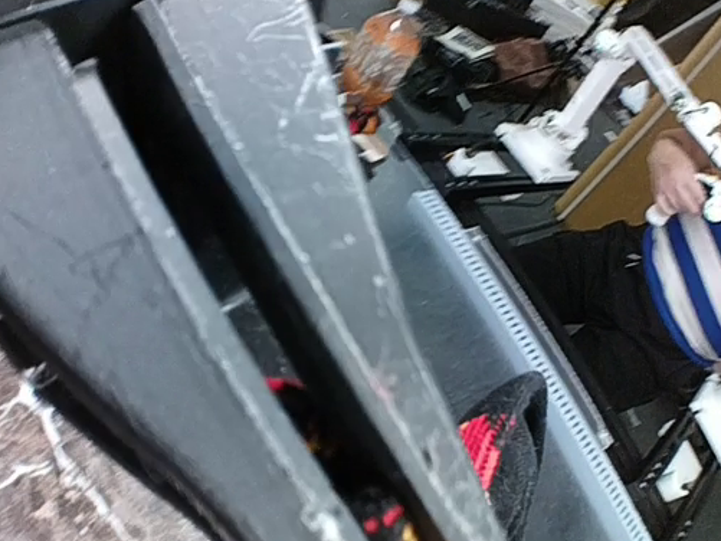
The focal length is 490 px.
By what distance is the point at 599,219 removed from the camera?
2210 millimetres

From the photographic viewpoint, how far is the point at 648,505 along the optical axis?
22.63 inches

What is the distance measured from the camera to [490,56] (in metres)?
2.998

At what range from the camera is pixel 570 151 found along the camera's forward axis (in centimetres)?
90.9

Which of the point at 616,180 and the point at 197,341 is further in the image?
the point at 616,180

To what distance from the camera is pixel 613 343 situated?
2.901 ft

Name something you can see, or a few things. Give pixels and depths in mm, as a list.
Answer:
- sock (504,445): 90 mm

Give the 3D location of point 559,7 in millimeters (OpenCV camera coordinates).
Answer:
(1630, -2144, 3431)

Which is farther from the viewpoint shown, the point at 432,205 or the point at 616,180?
the point at 616,180

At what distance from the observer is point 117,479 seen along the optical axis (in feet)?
1.142

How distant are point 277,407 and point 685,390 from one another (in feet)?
3.448

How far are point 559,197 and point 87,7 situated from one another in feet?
8.837

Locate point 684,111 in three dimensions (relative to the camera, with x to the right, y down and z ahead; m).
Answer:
(0.564, -0.280, 0.704)

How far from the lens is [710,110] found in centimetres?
68.6

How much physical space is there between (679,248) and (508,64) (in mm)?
2661

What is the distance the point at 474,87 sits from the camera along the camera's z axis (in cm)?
291.6

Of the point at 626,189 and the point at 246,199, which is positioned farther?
the point at 626,189

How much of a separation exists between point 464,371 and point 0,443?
0.497 m
